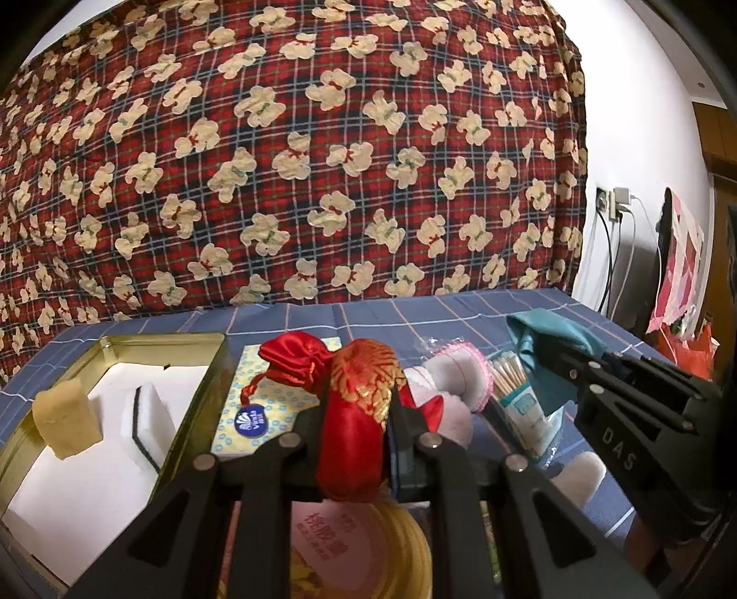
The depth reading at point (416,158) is 416 mm.
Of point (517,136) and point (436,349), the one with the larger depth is point (517,136).
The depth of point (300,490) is 64 mm.
